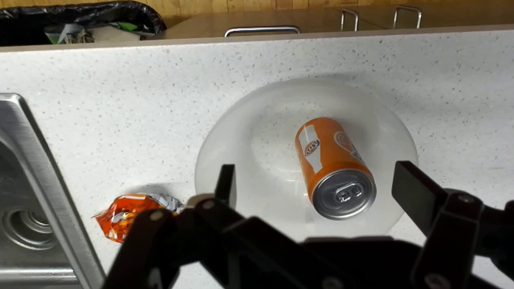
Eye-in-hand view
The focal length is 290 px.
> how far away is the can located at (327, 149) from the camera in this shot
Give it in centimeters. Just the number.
26.2
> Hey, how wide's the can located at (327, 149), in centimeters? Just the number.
5.5
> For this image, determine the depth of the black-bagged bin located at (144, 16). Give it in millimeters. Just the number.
644
